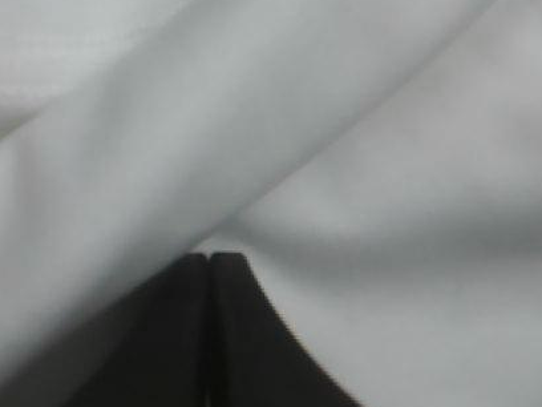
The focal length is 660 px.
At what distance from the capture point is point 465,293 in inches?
5.95

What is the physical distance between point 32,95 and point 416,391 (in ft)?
0.315

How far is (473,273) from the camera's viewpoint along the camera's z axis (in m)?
0.152

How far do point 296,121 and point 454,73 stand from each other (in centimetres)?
4.6

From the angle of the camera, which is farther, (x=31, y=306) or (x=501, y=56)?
(x=501, y=56)

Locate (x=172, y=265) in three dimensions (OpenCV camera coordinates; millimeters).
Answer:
(-17, 11, 113)

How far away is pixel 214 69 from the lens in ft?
0.388

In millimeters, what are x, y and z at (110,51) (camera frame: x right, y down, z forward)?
(-29, -28, 117)

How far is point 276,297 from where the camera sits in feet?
0.444

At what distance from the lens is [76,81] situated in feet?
0.375

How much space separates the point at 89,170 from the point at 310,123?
0.045 m

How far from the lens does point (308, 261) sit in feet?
0.448

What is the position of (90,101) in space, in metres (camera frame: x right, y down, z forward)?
(-0.032, -0.018, 0.115)

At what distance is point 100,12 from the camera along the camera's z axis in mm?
117

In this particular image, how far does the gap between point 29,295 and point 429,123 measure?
0.300 ft

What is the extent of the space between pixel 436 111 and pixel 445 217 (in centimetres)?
2.4

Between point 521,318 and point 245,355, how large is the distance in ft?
0.297

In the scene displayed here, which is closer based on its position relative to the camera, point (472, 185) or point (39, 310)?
point (39, 310)

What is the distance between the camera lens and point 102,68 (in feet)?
0.382

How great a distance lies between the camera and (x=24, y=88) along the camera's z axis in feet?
0.362

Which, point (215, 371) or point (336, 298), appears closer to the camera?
point (215, 371)
